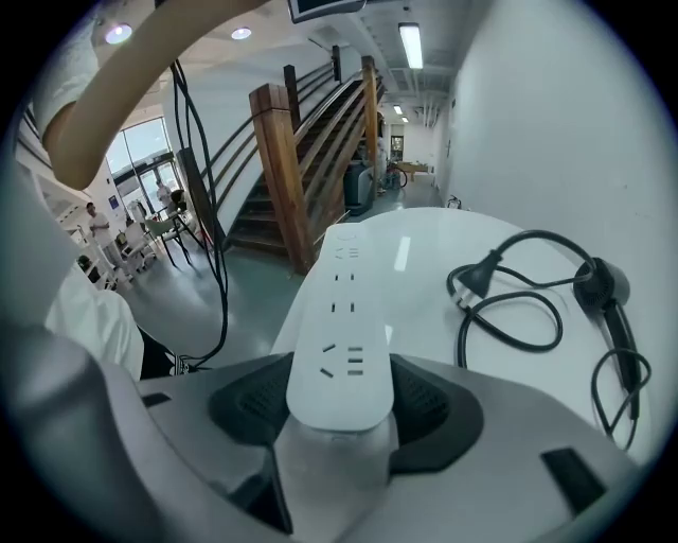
Depth to the white power strip, please. (Use "unknown" if it's out of view.) ~10.3 centimeters
